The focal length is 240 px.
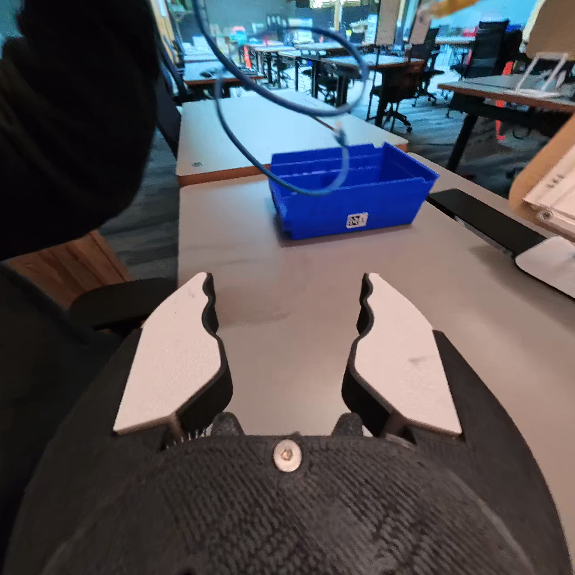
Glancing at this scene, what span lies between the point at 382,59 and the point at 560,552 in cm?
394.1

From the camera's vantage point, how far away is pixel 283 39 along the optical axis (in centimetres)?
469.5

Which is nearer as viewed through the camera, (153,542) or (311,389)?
(153,542)

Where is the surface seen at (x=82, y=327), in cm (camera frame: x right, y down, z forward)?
(-29.9, 5.9, 35.1)

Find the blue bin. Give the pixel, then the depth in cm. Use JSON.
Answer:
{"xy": [351, 190], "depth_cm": 42.2}

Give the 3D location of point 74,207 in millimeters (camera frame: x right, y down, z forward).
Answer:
(-241, -90, 273)

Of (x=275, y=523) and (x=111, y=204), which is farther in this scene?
(x=111, y=204)

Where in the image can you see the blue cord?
(234,139)

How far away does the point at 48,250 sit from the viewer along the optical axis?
2.152 feet

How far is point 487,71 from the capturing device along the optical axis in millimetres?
3245

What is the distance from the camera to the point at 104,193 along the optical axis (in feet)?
0.933

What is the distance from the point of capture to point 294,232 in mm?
474

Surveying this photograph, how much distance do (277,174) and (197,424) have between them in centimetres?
60.3

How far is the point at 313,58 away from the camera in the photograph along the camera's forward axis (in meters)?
3.556

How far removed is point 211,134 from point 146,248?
3.529 ft

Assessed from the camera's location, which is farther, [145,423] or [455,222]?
[455,222]

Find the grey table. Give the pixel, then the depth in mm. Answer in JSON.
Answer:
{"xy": [311, 280], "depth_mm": 413}

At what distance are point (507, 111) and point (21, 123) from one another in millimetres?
2282

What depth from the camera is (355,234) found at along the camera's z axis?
502mm

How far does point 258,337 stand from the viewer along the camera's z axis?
0.337 metres
